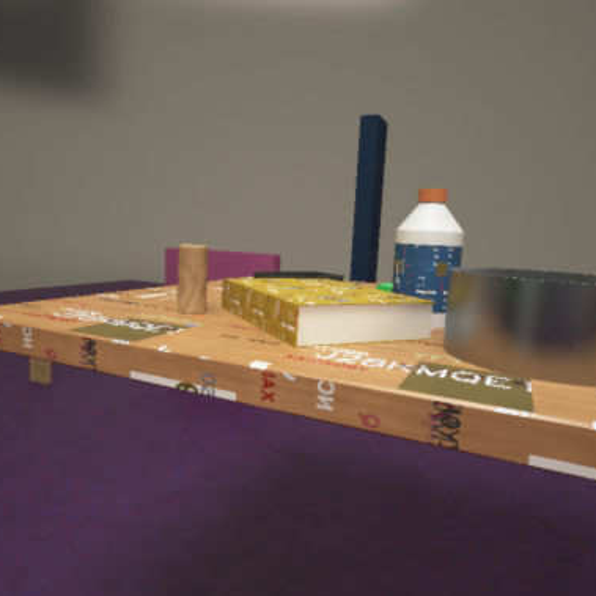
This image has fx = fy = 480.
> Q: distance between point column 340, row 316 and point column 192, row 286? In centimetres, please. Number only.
18
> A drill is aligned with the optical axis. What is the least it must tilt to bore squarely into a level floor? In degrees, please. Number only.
83
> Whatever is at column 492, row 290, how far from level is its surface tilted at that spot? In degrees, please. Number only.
90
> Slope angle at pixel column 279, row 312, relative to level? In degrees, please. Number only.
90
